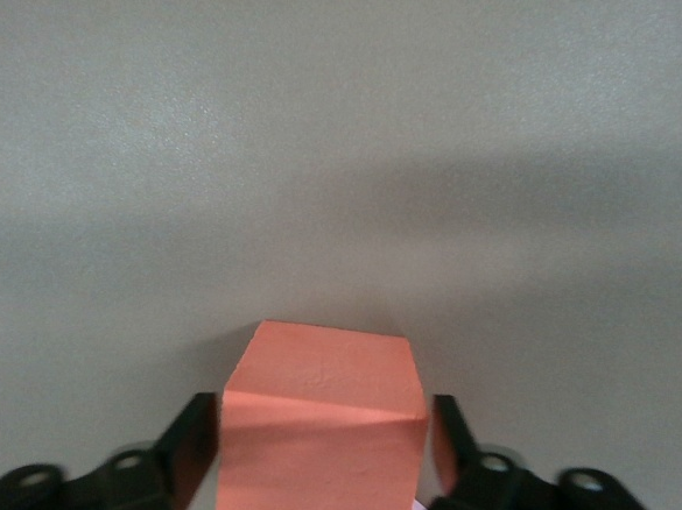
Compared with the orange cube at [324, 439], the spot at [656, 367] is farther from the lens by 2.2 inches.
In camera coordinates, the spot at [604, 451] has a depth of 7.8 inches.
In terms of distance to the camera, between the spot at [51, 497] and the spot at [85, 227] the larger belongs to the spot at [85, 227].
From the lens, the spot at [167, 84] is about 6.8 inches away.
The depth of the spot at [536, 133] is 6.8 inches.
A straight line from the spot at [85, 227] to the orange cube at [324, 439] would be 5.1 inches long.
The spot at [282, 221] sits 7.2 inches from the camera.
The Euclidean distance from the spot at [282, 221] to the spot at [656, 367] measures 6.7 inches.
